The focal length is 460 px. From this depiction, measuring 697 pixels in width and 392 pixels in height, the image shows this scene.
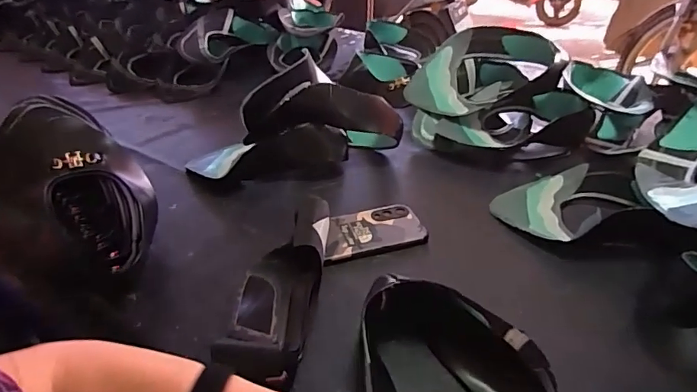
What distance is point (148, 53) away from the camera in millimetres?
1094

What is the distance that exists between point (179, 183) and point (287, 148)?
7.12 inches

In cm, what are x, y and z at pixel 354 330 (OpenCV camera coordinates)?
(0.6, 14.2, 48.2)

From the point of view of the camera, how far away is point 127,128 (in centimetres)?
87.3

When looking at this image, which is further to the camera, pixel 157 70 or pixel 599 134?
pixel 157 70

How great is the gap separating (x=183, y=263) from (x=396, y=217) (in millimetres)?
284

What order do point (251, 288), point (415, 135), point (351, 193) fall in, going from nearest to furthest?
point (251, 288), point (351, 193), point (415, 135)

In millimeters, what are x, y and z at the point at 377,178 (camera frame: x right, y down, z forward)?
(44, -27, 726)

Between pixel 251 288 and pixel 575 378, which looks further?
pixel 251 288

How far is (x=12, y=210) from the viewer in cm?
53.8

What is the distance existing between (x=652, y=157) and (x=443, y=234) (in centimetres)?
29.4

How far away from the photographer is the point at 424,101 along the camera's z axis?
2.671ft

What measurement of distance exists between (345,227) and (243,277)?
151 mm

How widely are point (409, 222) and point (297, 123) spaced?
233 mm

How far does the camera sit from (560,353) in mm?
465

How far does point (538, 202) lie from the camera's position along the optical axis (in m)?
0.649

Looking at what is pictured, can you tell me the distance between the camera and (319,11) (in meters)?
1.323

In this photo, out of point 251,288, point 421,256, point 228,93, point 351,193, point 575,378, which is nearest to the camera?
point 575,378

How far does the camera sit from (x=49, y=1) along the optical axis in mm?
1396

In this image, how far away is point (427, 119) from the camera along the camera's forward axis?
797 millimetres

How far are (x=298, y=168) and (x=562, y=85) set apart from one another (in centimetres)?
47.1

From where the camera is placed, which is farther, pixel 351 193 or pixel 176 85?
pixel 176 85

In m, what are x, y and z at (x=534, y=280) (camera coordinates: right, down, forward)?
(0.217, 0.099, 0.549)
